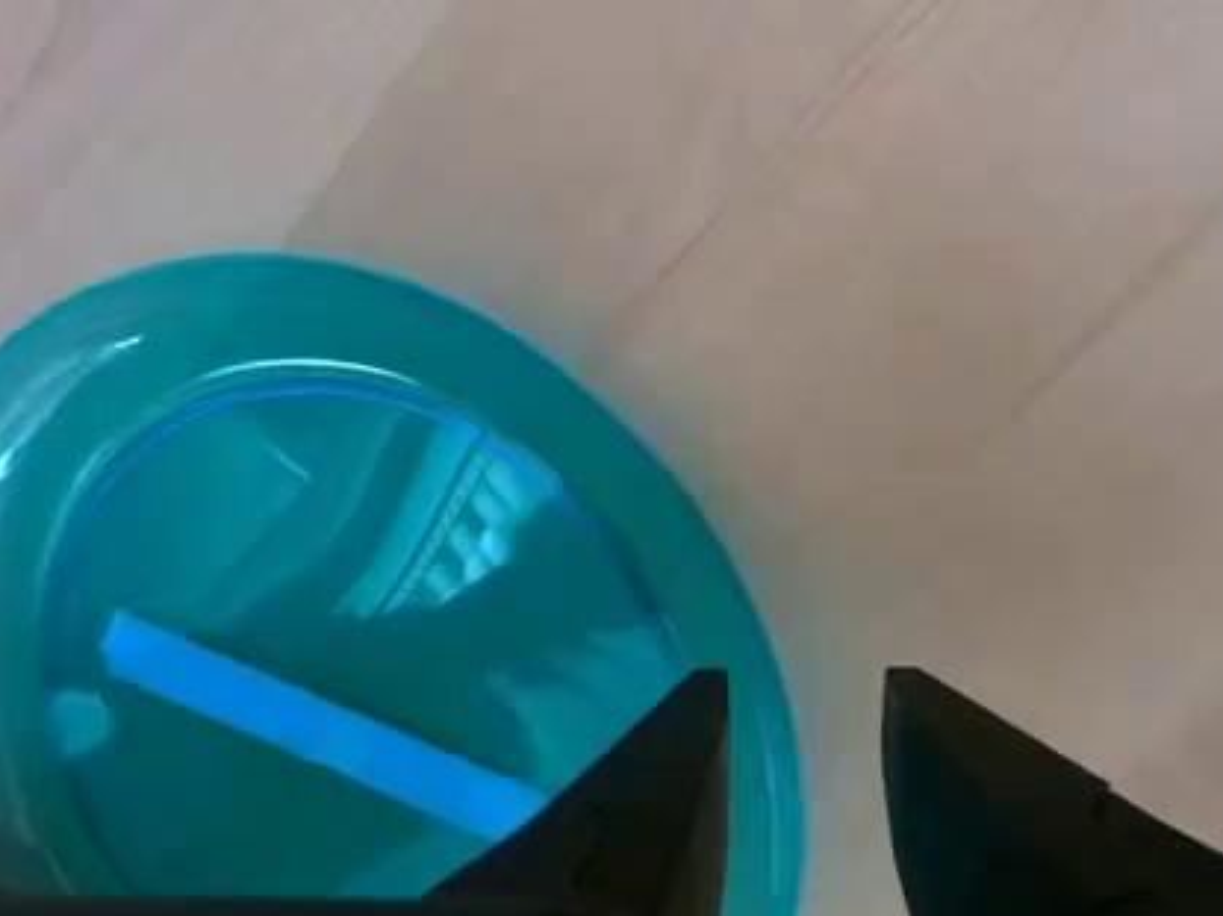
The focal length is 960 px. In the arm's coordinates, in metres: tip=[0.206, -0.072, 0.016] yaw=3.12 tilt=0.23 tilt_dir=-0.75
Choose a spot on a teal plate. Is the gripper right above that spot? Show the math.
Teal plate: pixel (296, 549)
Going straight down, the gripper lands at: (820, 629)
Gap right in the picture ≈ -0.079 m
Gap up in the picture ≈ 0.010 m
Picture right, in the arm's axes = (cos(yaw), sin(yaw)) = (cos(3.12), sin(3.12)) = (-1.000, 0.022)
Picture up, in the arm's axes = (-sin(yaw), cos(yaw)) = (-0.022, -1.000)
Move = gap right * picture right + gap up * picture up = -0.079 * (-1.000, 0.022) + 0.010 * (-0.022, -1.000) = (0.079, -0.012) m
New position = tip + move = (0.206, -0.072) + (0.079, -0.012) = (0.285, -0.084) m
Length of the move = sqrt(0.079^2 + (-0.012)^2) = 0.080 m
Lined up (within 0.02 m)? 0.080 >= 0.02, so no
